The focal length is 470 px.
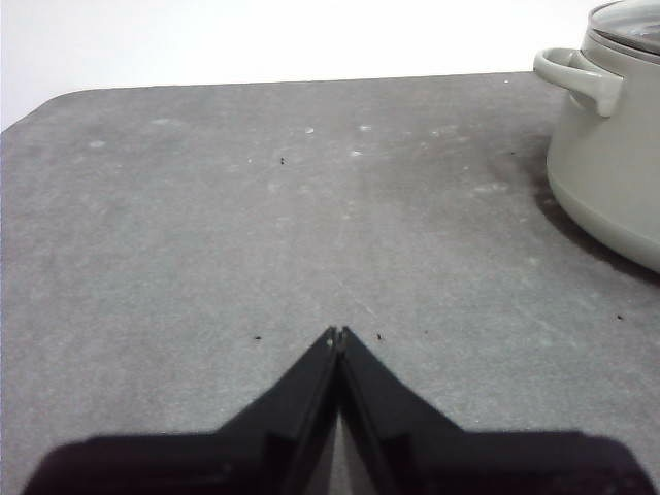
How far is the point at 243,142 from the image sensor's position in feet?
1.711

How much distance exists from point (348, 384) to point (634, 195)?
27.0 centimetres

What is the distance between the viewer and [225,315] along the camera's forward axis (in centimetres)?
29.8

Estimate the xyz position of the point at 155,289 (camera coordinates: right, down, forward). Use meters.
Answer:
(-0.124, 0.028, 0.320)

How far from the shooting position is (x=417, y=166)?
464 millimetres

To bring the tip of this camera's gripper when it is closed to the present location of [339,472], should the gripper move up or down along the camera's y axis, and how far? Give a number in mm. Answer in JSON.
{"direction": "down", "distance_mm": 75}

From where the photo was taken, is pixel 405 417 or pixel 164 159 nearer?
pixel 405 417

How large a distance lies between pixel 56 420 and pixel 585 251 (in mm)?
351

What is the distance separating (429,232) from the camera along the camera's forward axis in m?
0.368

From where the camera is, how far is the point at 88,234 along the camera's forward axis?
0.378 meters

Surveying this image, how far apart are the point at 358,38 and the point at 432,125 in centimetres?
22.4

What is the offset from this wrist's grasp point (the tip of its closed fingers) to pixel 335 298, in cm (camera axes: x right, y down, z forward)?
(-0.1, 0.6, 17.5)

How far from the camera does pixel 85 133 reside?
556mm

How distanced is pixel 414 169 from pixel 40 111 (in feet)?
1.690

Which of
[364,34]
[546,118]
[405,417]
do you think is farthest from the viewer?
[364,34]

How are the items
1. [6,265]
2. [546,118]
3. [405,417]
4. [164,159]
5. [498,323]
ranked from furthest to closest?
[546,118] > [164,159] > [6,265] > [498,323] > [405,417]

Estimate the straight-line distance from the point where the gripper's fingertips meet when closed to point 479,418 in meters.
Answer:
0.136

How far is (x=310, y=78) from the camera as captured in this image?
0.713 meters

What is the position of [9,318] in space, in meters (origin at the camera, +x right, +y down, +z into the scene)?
(-0.210, 0.045, 0.300)

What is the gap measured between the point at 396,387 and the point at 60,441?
8.29 inches

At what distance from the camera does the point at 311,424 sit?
0.084m

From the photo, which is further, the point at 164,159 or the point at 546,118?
the point at 546,118

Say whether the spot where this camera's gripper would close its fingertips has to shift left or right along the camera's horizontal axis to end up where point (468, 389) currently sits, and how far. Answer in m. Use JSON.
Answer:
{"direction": "right", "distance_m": 0.069}

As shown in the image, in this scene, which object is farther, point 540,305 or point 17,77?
point 17,77

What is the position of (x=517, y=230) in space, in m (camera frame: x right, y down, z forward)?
(0.140, -0.014, 0.367)

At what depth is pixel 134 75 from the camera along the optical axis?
0.700 metres

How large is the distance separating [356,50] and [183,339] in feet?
1.806
